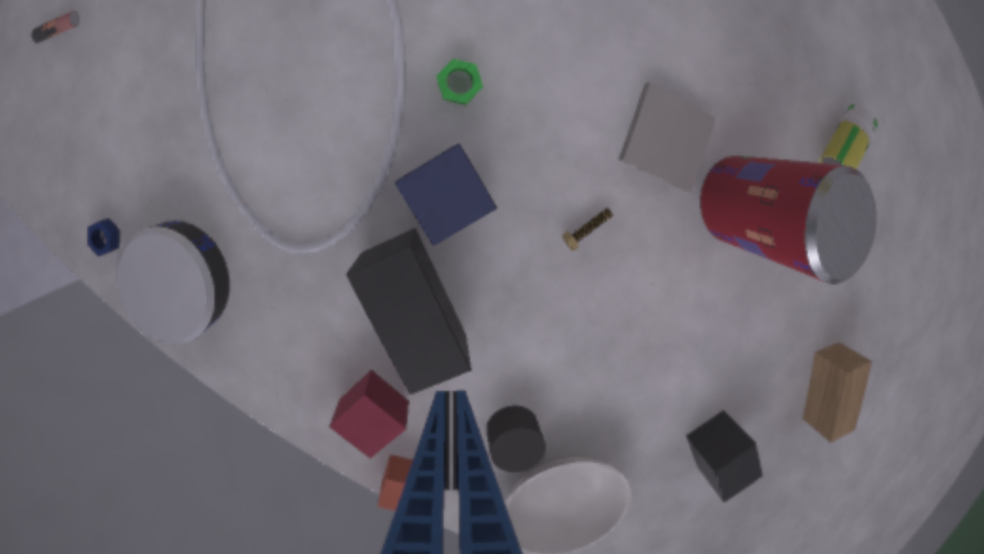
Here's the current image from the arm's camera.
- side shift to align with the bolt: 9.1 centimeters right
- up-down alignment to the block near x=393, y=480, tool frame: 14.9 centimeters down
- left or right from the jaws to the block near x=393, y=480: left
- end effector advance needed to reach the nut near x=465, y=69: 14.5 centimeters
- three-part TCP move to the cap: 4.7 centimeters right, 11.0 centimeters down and 12.0 centimeters forward
